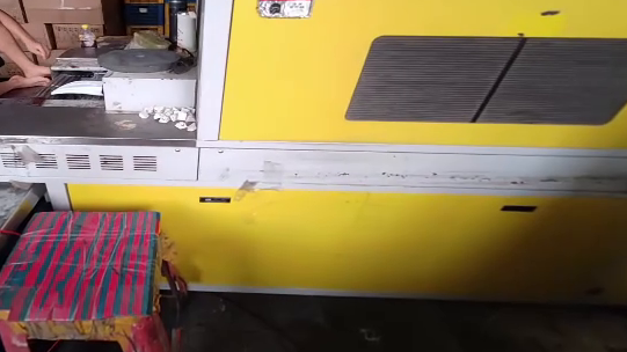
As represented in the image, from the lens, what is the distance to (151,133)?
81.9cm

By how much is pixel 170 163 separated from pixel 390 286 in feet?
3.429

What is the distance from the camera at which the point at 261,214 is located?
111.5cm

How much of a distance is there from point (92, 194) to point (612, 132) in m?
1.220

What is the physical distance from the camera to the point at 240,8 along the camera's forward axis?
61.7cm

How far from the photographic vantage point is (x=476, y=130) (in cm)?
99.7

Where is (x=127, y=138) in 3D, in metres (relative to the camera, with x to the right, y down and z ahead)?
(-0.429, -0.103, 0.800)

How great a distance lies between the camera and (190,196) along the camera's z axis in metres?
0.992

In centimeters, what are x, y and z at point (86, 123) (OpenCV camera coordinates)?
(-55.8, -16.0, 80.9)

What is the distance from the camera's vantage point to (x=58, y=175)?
0.827 m

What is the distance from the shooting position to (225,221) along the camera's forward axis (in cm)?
110.9

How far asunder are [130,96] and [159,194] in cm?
37.0

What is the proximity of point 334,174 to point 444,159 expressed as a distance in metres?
0.256

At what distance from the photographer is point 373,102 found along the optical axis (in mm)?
846

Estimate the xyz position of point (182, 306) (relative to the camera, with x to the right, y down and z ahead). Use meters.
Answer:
(-0.471, 0.632, 1.409)

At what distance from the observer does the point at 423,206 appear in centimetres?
121.9

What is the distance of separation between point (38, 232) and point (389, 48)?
0.940 metres
